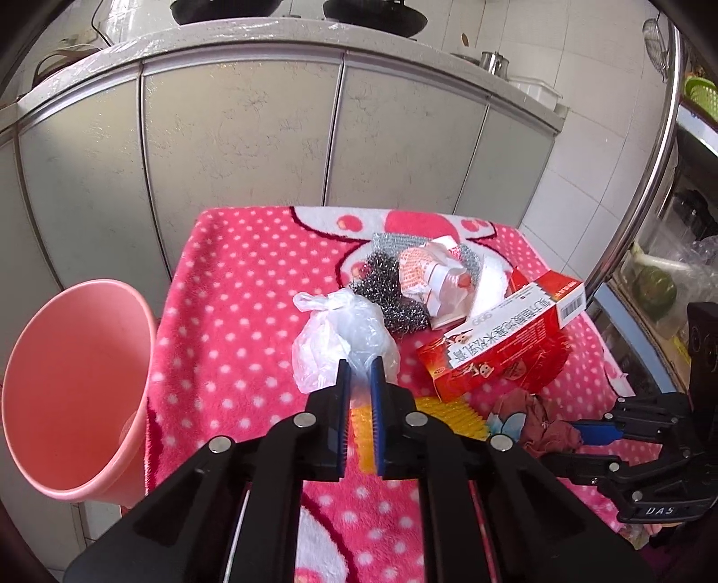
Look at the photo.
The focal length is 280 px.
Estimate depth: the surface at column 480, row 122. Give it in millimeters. 557 millimeters.
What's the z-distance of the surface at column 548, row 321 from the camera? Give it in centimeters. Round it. 16 centimeters.
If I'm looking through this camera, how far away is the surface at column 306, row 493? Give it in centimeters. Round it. 12 centimeters.
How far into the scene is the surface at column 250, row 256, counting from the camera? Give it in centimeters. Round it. 25 centimeters.
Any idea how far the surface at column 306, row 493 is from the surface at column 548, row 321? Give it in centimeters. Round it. 18 centimeters.
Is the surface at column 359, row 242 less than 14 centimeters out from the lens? No.
